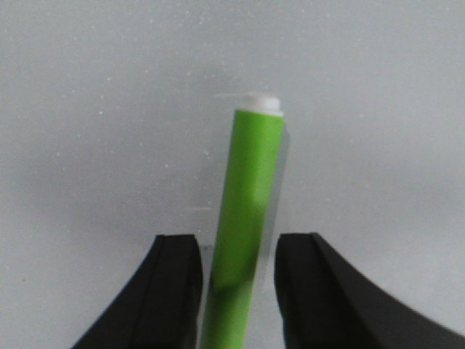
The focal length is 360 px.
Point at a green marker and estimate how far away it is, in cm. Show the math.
Location: (257, 127)
Edge pixels: (219, 218), (262, 226)
Apparent size = √((262 - 219)² + (226 - 218)²) = 44 px
Real size ≈ 1.3 cm
Distance = focal length · real size / apparent size = 360 · 1.3 / 44 = 10.6 cm
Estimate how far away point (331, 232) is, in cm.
12.3
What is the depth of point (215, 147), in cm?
12.2
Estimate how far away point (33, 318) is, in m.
0.138
